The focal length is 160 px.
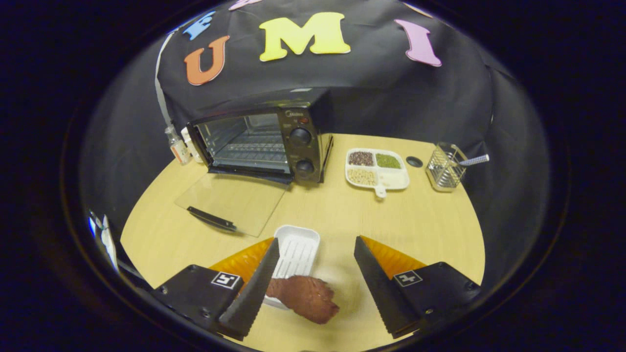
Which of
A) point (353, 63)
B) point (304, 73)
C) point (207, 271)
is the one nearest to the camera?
point (207, 271)

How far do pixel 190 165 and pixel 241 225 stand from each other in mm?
458

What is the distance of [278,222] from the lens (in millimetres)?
281

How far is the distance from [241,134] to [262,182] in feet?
0.840

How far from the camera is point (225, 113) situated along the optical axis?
0.252 metres

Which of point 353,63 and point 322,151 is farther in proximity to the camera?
point 353,63

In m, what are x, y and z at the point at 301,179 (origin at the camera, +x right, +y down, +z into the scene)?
(-0.034, 0.001, 0.330)

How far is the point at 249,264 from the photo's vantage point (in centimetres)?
9.0

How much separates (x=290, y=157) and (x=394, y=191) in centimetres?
24.0

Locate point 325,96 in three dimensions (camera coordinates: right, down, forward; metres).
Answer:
(0.019, -0.226, 0.330)

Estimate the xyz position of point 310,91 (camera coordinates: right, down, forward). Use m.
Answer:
(-0.017, -0.247, 0.334)

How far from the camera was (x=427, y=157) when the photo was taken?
15.92 inches

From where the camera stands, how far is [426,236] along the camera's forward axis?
22.4 cm

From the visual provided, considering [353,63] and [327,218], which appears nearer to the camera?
[327,218]

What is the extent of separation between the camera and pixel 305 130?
24.5 centimetres

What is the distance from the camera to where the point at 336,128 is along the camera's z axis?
1.972 ft

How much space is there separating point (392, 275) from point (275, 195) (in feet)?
0.985

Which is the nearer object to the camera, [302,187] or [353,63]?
[302,187]

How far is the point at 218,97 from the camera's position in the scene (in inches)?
20.60

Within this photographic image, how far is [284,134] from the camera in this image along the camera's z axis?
0.839 feet

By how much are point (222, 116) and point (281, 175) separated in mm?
200

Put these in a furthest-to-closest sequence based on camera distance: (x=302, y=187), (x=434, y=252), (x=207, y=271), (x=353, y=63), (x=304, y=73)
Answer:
1. (x=304, y=73)
2. (x=353, y=63)
3. (x=302, y=187)
4. (x=434, y=252)
5. (x=207, y=271)

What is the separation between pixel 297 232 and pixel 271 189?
153mm
